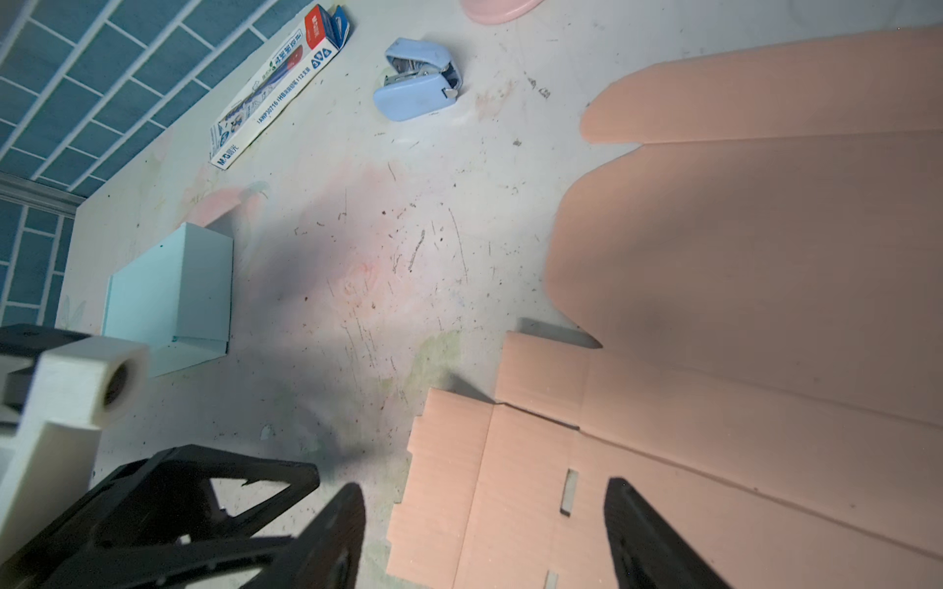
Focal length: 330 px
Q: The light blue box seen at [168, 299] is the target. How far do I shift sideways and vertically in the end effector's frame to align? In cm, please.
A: 27.5 centimeters left; 4.0 centimeters down
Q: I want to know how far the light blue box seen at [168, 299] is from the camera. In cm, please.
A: 29.7 centimeters
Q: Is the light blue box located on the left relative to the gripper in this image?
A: yes
